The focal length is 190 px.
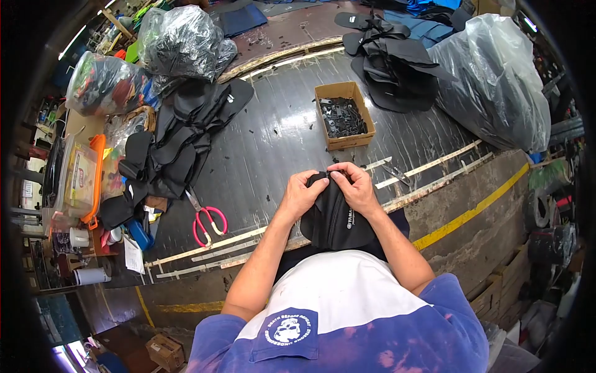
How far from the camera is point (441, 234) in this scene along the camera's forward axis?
108.9 cm

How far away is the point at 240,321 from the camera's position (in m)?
0.287

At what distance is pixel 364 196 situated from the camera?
0.399m

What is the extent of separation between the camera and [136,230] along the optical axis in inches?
18.44

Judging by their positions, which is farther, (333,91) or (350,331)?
(333,91)

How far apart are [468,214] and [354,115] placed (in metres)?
1.392

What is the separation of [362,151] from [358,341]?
44.3 centimetres

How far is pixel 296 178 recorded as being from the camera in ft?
1.382

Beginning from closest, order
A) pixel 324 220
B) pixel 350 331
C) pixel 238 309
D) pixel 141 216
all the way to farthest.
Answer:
pixel 350 331
pixel 238 309
pixel 324 220
pixel 141 216

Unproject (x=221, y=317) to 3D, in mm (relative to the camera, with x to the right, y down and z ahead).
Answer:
(-157, 241, 293)

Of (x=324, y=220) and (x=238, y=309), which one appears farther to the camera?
(x=324, y=220)

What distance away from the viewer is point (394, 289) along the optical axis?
10.33 inches

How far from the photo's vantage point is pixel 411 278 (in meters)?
0.353

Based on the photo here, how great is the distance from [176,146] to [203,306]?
4.544 ft

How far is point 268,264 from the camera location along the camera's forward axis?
0.387 m

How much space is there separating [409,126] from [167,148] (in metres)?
0.767

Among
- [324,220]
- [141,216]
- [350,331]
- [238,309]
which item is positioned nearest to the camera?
[350,331]

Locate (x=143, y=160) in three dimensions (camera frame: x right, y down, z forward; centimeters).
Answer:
(-54.6, -11.9, 47.8)

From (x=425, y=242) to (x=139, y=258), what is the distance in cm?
160.3

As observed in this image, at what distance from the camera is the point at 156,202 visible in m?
0.506

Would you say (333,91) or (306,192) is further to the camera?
(333,91)

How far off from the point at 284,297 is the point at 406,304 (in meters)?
0.215

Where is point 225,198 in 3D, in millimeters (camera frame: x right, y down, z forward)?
(-215, 11, 509)
